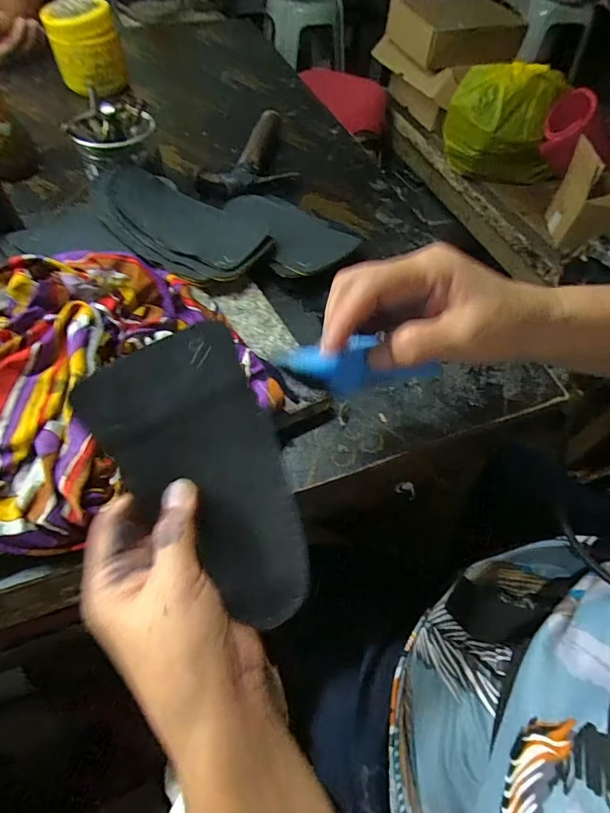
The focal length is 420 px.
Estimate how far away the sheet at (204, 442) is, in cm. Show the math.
Endpoints: (141, 349), (272, 629)
Physical size ~ 17.3 cm
Size in pixels = sqrt((272 - 141)**2 + (629 - 349)**2) = 309 px
Distance = focal length * physical size / size in pixels = 420 * 17.3 / 309 = 23.5 cm
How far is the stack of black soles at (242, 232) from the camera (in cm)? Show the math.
Endpoints: (93, 190), (358, 247)
Physical size ~ 27.2 cm
Size in pixels = sqrt((358 - 93)**2 + (247 - 190)**2) = 271 px
Distance = focal length * physical size / size in pixels = 420 * 27.2 / 271 = 42.2 cm
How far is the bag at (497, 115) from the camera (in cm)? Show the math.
Endpoints: (455, 90), (565, 90)
Physical size ~ 24.2 cm
Size in pixels = 565 - 455 = 110 px
Distance = focal length * physical size / size in pixels = 420 * 24.2 / 110 = 92.4 cm
